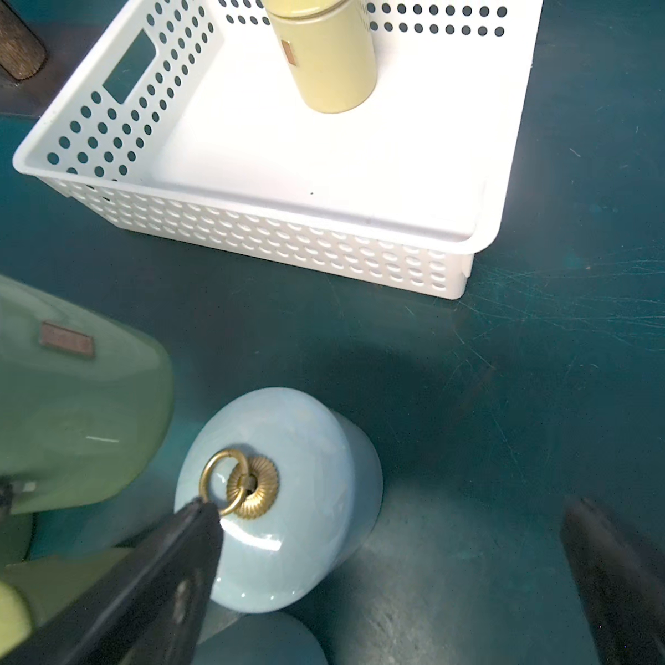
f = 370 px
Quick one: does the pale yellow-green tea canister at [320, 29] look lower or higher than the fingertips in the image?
higher
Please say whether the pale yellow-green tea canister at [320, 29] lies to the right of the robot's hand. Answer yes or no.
no
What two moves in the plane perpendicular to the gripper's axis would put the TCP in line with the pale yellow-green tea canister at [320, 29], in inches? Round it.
left: 2, up: 6
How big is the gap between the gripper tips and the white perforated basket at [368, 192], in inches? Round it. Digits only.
11
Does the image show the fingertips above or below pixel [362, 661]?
above
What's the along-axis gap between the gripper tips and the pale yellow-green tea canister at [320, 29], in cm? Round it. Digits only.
28
